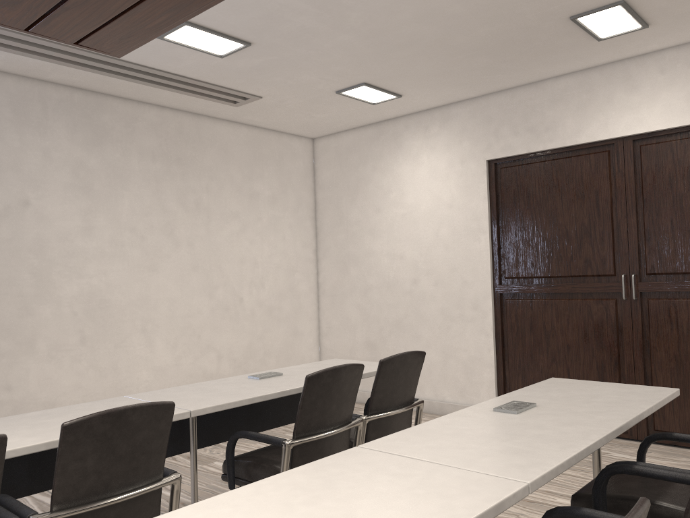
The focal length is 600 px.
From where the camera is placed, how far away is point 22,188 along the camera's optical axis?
14.7 feet

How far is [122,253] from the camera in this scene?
16.6ft

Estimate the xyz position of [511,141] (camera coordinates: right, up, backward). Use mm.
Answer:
(1450, 1029, -5217)

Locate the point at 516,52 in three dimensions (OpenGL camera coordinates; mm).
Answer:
(1259, 1513, -4388)

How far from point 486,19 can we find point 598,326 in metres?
2.53

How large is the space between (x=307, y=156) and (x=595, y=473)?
192 inches

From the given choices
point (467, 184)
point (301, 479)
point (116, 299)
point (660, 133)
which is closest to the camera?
point (301, 479)

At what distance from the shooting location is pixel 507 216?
208 inches

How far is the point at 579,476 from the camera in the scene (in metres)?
3.83

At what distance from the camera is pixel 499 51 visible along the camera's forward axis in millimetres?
4348

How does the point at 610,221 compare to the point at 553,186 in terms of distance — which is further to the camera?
the point at 553,186

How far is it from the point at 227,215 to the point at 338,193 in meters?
1.32

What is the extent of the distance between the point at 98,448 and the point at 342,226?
191 inches

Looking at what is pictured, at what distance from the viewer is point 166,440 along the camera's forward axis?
80.2 inches

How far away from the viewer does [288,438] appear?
4986 millimetres

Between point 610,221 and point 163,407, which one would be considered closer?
point 163,407

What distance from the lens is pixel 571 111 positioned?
4.86 meters

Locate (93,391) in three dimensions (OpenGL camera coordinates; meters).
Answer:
(-2.03, -1.07, -4.82)

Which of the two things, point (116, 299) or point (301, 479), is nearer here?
point (301, 479)

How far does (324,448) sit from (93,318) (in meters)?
2.96

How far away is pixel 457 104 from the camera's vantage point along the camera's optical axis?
5575 millimetres

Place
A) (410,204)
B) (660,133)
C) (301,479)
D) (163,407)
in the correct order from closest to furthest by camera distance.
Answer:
(301,479), (163,407), (660,133), (410,204)

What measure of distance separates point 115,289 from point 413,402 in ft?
9.72
